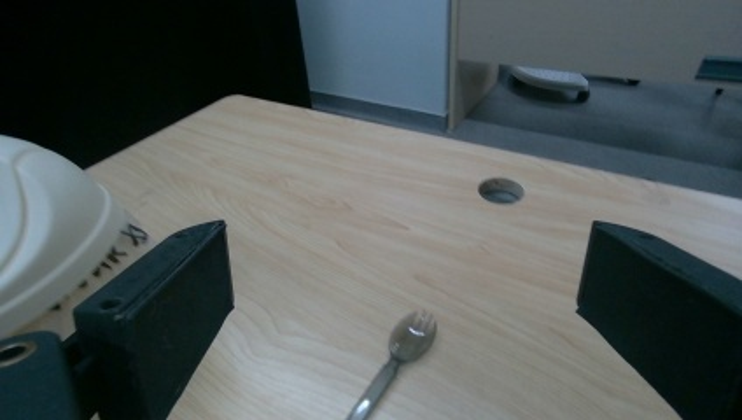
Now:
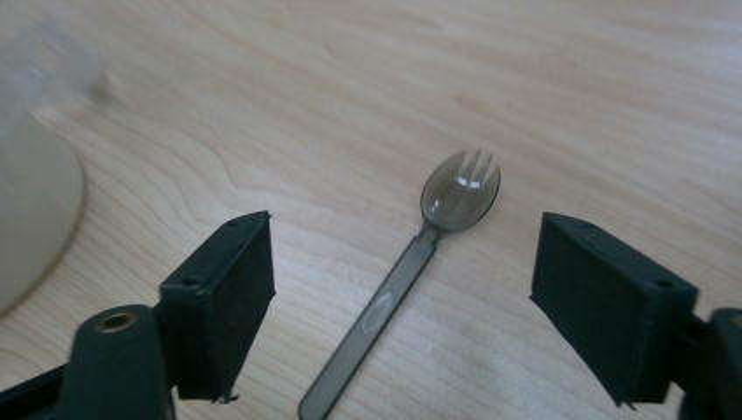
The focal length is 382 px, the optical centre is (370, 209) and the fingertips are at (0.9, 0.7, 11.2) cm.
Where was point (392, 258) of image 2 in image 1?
[371, 378]
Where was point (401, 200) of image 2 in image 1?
[378, 342]
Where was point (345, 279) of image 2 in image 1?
[343, 391]
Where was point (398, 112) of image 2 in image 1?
[378, 285]
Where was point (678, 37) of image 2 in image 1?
[552, 235]
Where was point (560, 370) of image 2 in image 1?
out of view
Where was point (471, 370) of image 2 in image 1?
out of view
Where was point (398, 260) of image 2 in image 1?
[374, 379]
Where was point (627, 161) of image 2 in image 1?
[516, 316]
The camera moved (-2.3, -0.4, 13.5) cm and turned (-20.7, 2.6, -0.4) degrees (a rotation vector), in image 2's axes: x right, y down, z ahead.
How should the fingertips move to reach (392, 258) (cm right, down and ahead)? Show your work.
In image 1: (371, 378)
Lens distortion: small
Without the rotation = (371, 378) rotated by (20.7, -2.6, 0.4) degrees = (353, 230)
Disparity in x = 353 - 392 = -39 px
Pixels from centre = 353 - 370 = -17 px
Depth = (focal length * move right - pixels from centre * move ahead) / disparity = (382 * (-2.3) - (-17) * 13.5) / (-39) = (-878.6 - (-229.5)) / (-39) = -649.1 / (-39) = 16.6 cm
Right of the camera = (x - centre x) * depth / focal length = (392 - 370) * 16.6 / 382 = 1.0 cm
Down from the camera = (y - centre y) * depth / focal length = (258 - 209) * 16.6 / 382 = 2.1 cm
From the fingertips = (right, down, depth) - fingertips = (1.0, 2.1, 16.6) - (0.9, 0.7, 11.2) = (0.1, 1.4, 5.4) cm
Would the fingertips close on that exact spot? no
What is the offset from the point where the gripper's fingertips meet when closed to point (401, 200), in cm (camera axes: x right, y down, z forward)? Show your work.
In image 1: (378, 342)
Lens distortion: small
Without the rotation = (378, 342) rotated by (20.7, -2.6, 0.4) degrees = (360, 199)
Disparity in x = 360 - 401 = -41 px
Pixels from centre = 360 - 370 = -10 px
Depth = (focal length * move right - pixels from centre * move ahead) / disparity = (382 * (-2.3) - (-10) * 13.5) / (-41) = (-878.6 - (-135)) / (-41) = -743.6 / (-41) = 18.1 cm
Right of the camera = (x - centre x) * depth / focal length = (401 - 370) * 18.1 / 382 = 1.5 cm
Down from the camera = (y - centre y) * depth / focal length = (200 - 209) * 18.1 / 382 = -0.4 cm
From the fingertips = (right, down, depth) - fingertips = (1.5, -0.4, 18.1) - (0.9, 0.7, 11.2) = (0.6, -1.1, 6.9) cm
Would the fingertips close on that exact spot? no
